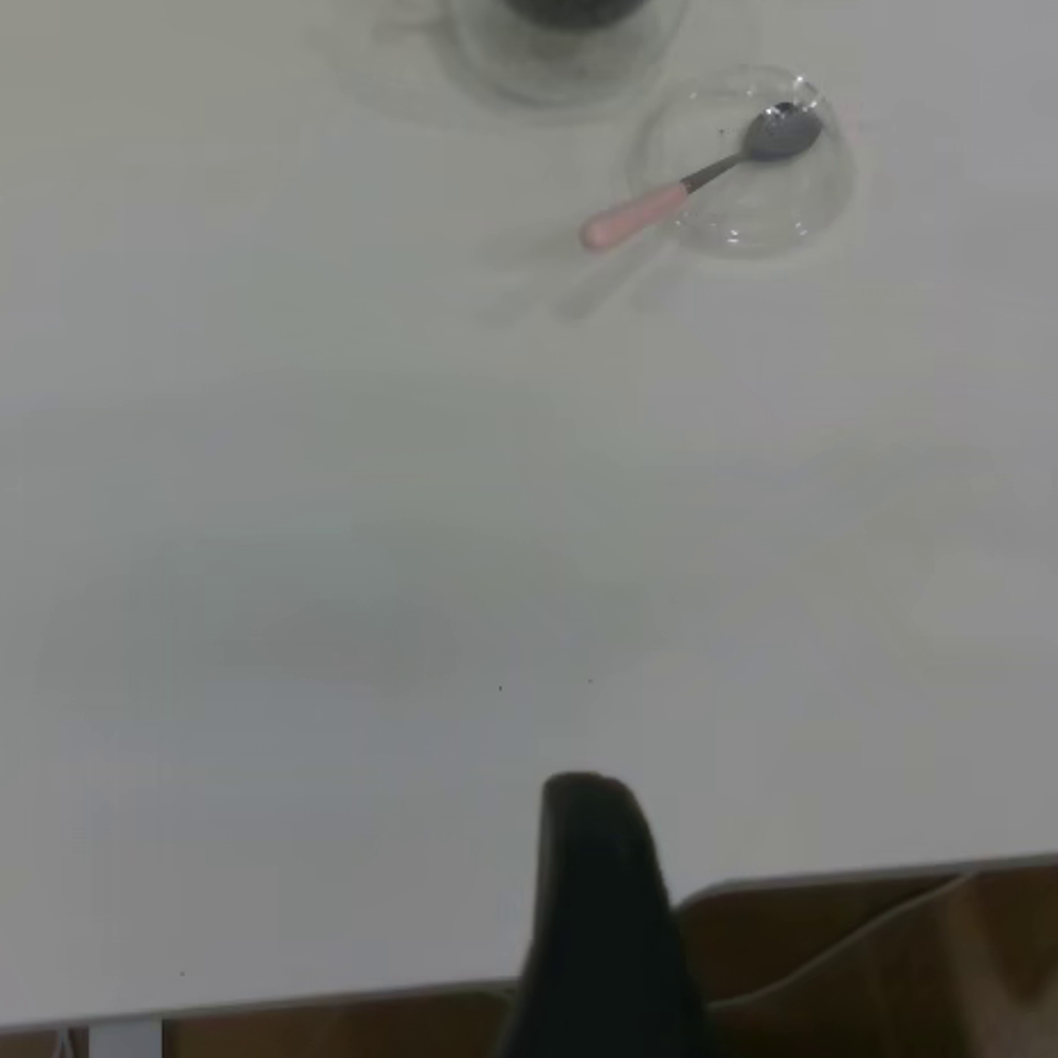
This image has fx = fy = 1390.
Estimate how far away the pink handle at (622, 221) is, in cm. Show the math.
Actual size ≈ 4.9 cm
Endpoints: (582, 242), (686, 190)
Size in pixels = √((686 - 582)² + (242 - 190)²) = 116 px
Depth = focal length · actual size / size in pixels = 1390 · 4.9 / 116 = 58.7 cm
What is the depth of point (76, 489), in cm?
52.6
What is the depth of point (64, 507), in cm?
52.3
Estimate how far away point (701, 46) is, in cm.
61.0
